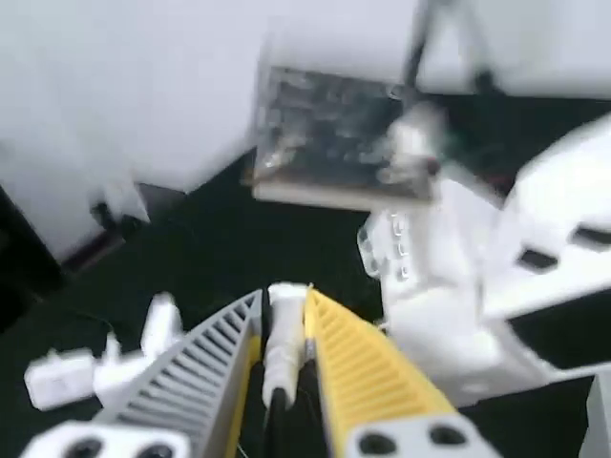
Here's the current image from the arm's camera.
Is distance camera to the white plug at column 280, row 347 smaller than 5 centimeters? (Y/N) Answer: N
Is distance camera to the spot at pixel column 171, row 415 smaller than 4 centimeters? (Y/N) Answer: N
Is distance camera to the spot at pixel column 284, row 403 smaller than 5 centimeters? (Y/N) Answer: N
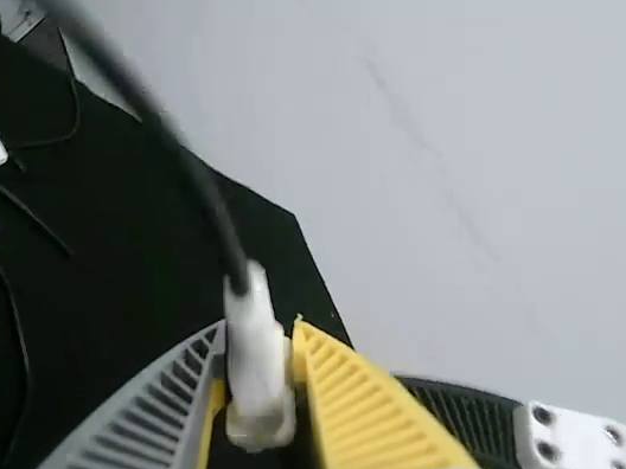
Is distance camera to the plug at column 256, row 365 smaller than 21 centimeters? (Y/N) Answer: Y
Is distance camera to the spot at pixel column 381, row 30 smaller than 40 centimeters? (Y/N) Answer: N
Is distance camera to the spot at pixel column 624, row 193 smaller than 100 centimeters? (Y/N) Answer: Y
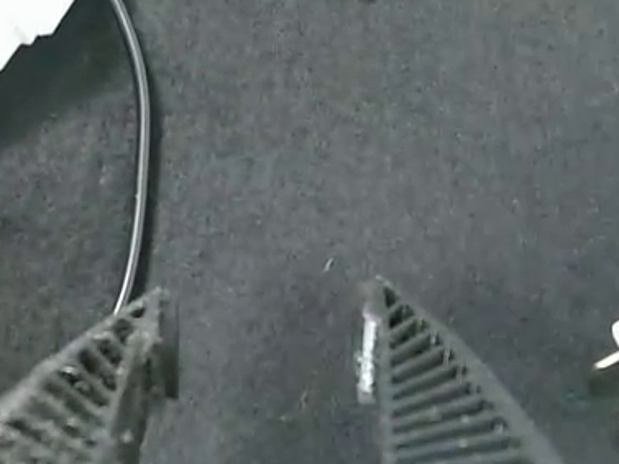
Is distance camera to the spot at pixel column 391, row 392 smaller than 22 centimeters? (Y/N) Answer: Y
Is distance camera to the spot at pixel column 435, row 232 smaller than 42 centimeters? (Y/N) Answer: Y
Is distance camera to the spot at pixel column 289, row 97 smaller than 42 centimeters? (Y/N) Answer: Y
